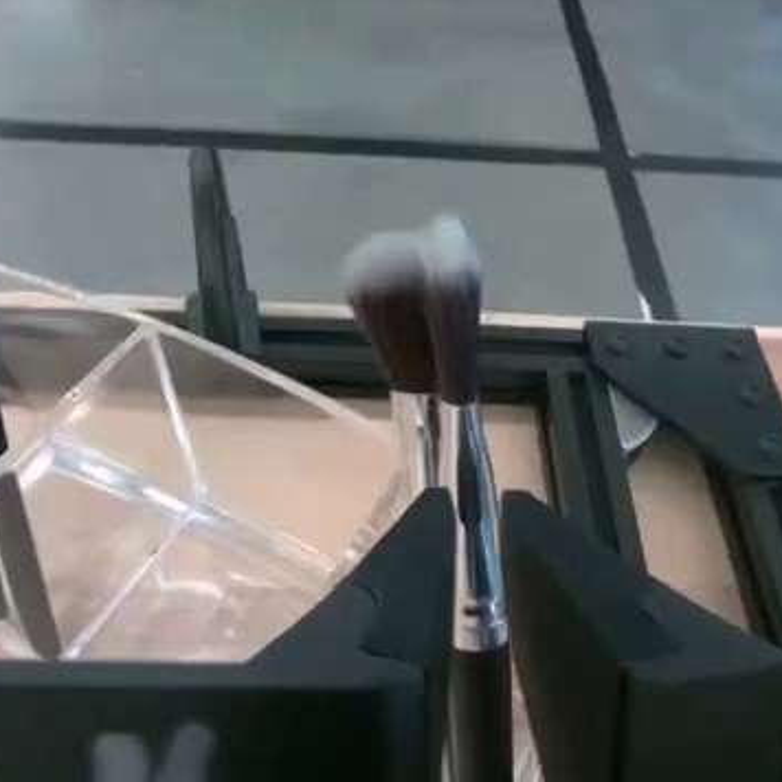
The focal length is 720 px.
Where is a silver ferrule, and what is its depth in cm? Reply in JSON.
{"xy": [466, 473], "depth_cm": 11.2}
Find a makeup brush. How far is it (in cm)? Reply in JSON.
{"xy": [482, 697], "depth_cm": 11.3}
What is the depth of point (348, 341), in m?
0.246
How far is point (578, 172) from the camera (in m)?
1.749
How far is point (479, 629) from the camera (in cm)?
11.1
